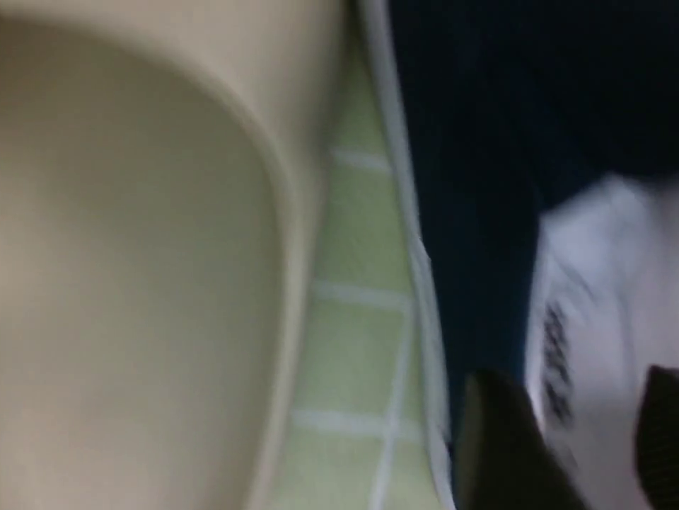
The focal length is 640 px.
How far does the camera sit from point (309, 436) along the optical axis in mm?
202

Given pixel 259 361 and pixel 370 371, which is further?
pixel 370 371

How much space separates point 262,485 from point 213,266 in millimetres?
60

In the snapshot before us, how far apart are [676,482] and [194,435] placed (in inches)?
4.69

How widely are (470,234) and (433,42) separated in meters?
0.058

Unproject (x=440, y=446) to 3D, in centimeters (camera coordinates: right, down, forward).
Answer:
(3.3, 6.3, 21.1)

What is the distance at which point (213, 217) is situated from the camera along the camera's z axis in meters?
0.169

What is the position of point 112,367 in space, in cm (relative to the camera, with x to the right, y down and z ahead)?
(-6.1, 3.0, 17.0)

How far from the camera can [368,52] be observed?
0.191 m

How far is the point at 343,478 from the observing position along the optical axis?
0.206 metres

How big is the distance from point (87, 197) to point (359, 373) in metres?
0.097

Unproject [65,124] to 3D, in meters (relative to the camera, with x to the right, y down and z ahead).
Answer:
(-0.069, -0.033, 0.162)

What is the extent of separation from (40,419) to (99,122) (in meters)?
0.079

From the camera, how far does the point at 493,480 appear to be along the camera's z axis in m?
0.084

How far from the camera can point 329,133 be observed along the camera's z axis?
0.193 m

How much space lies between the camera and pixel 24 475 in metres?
0.167

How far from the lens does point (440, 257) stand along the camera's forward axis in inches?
7.91

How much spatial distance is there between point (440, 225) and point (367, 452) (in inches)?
3.03

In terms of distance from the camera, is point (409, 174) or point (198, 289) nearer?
point (198, 289)

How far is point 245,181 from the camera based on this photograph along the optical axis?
166 millimetres
